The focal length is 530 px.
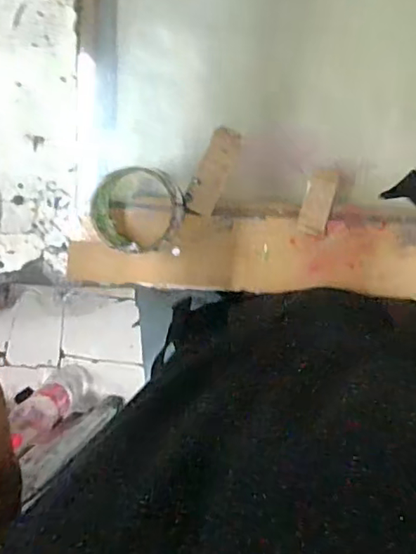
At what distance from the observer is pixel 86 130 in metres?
0.56

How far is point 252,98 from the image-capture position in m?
0.57

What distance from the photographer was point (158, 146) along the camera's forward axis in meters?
0.58

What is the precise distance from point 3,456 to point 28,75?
14.53 inches

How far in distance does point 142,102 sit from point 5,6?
0.517ft

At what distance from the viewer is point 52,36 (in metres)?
0.55

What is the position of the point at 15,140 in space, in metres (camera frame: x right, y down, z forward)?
(-0.189, -0.145, 0.568)

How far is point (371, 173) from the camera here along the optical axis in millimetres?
540

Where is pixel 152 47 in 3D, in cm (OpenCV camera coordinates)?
(-5.7, -25.4, 56.8)

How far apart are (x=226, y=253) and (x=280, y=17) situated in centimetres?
26.9

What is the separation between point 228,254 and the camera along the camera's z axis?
1.834 ft

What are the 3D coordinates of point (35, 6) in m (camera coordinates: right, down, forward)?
(-0.168, -0.277, 0.541)

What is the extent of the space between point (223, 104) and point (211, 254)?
0.548 ft

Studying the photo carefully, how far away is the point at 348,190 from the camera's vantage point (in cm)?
54.4

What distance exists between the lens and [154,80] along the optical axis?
1.874 feet

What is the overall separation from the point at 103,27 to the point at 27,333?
39.42 inches

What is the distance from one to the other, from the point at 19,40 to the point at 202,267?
11.55 inches

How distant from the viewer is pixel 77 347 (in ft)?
4.67
